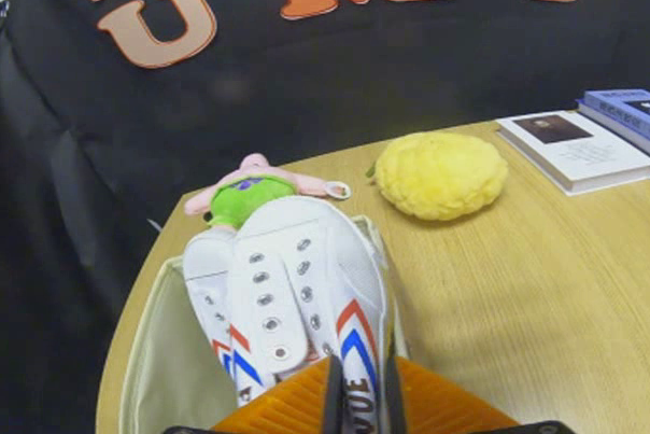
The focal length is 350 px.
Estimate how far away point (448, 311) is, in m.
0.346
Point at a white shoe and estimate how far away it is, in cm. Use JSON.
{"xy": [307, 288], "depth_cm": 16.2}
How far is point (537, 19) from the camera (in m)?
0.575
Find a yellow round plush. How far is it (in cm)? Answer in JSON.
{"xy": [441, 169], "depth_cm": 39.7}
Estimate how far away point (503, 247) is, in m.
0.398
